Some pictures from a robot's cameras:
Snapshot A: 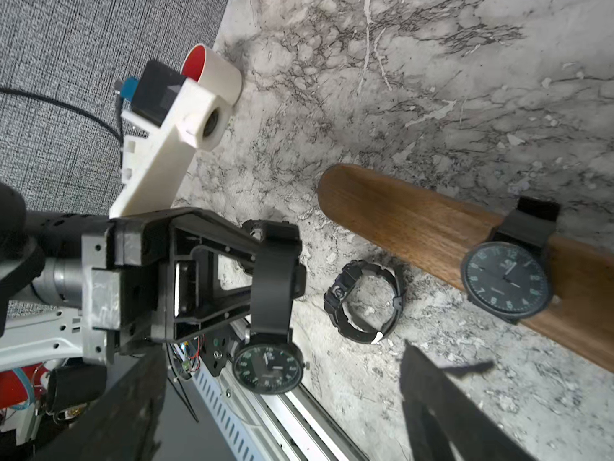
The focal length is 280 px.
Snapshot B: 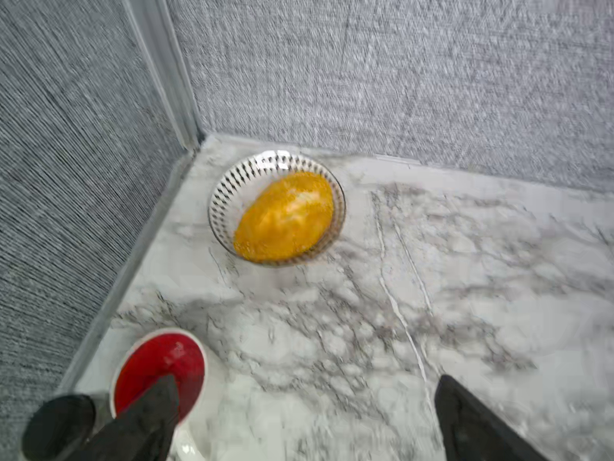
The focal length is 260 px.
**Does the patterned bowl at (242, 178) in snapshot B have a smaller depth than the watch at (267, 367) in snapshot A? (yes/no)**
no

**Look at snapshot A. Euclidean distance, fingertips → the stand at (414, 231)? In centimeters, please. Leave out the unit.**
14

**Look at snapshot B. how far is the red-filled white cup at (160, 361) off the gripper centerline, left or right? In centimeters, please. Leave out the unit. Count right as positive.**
-14

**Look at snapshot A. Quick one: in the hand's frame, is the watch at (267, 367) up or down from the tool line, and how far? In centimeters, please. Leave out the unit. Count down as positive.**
7

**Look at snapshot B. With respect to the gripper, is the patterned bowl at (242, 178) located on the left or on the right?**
left

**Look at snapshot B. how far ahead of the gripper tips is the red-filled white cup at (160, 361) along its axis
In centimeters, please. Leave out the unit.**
12

